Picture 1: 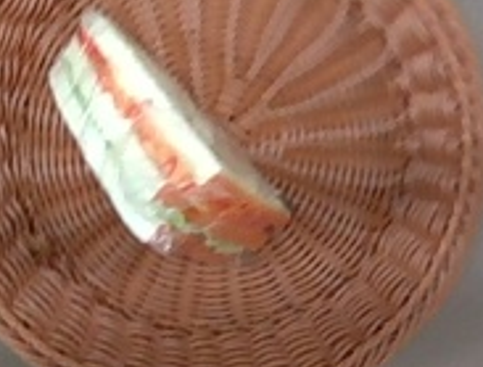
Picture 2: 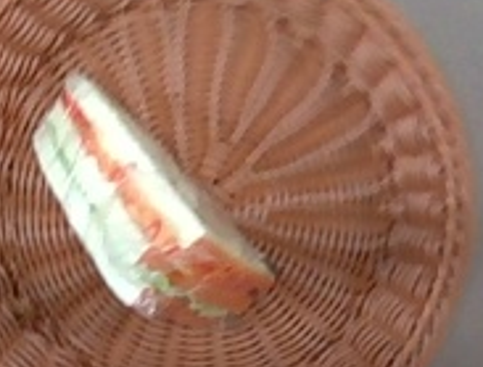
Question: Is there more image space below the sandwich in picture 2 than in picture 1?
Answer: no

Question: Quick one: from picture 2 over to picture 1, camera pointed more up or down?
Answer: down

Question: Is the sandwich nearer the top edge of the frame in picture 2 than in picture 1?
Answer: no

